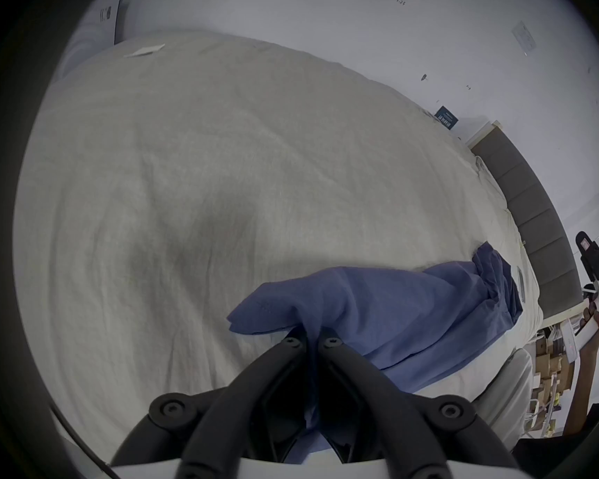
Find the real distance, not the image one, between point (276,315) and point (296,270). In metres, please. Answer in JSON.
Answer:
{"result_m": 0.054}
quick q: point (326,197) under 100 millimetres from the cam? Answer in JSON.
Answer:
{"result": false}
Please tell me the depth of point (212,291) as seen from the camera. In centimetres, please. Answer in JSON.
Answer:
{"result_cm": 13.6}
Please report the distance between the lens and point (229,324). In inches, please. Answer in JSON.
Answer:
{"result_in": 5.1}
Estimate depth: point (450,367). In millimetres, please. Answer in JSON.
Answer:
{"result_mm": 157}
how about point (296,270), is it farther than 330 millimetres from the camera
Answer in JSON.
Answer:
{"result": false}
